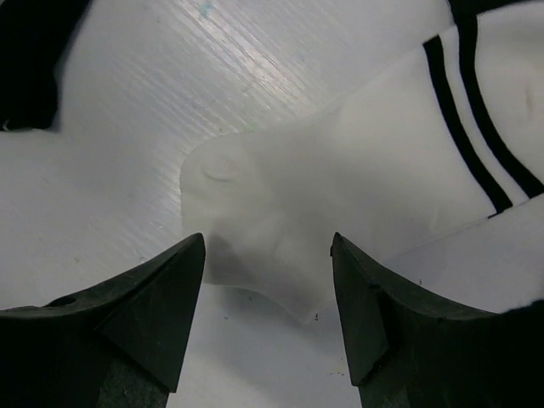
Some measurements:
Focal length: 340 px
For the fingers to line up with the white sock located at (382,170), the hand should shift 2.1 in to the right.
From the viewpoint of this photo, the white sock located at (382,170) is 6.0 in away.
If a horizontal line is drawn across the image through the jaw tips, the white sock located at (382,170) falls above it.
